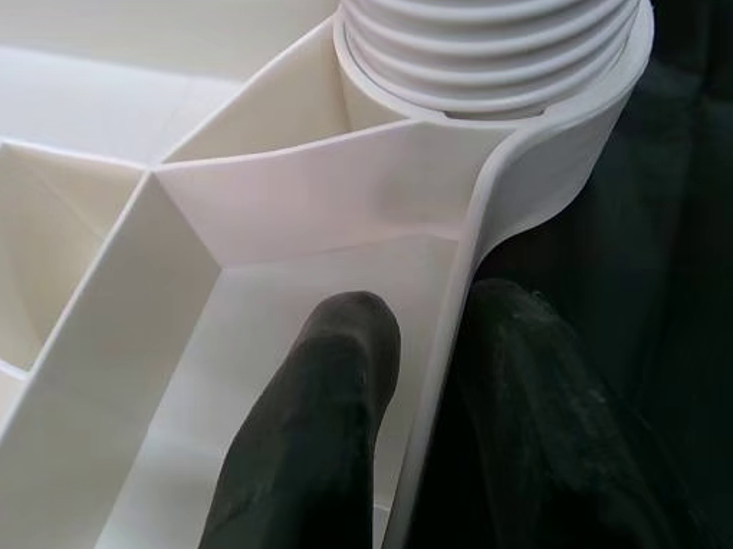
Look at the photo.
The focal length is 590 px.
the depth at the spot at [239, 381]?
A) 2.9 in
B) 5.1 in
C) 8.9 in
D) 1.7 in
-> B)
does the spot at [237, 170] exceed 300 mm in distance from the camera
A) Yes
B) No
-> B)
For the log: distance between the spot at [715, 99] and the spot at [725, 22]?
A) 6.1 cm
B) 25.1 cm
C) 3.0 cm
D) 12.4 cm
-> C)
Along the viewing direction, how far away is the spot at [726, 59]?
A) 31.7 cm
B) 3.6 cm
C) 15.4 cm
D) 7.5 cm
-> C)
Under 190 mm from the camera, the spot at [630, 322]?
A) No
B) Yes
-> B)
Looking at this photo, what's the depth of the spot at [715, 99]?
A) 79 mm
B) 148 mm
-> B)
